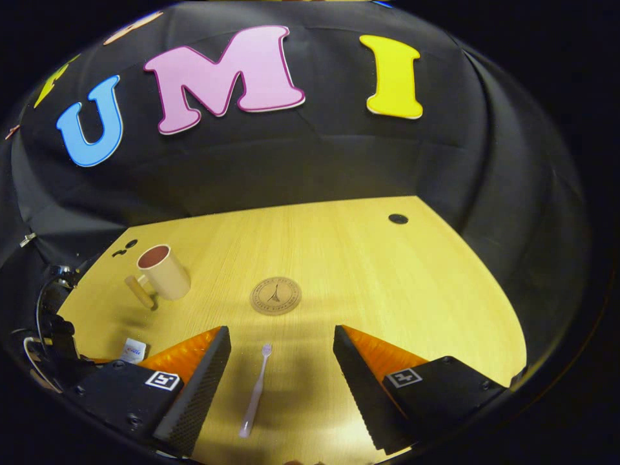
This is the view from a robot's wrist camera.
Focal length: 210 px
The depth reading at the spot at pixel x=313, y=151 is 494mm.
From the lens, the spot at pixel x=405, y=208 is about 584mm away.
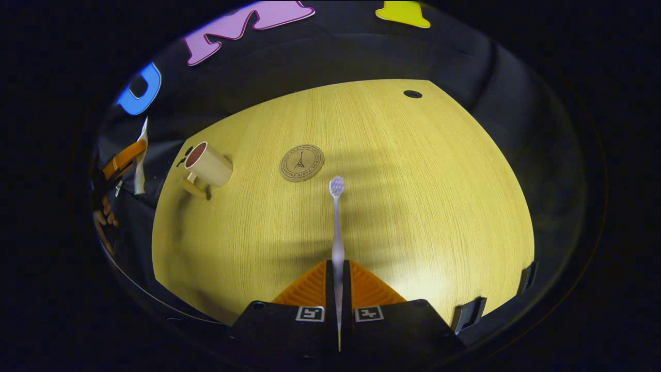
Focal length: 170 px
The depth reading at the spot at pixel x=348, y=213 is 247mm.
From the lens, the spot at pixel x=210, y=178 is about 296mm away.
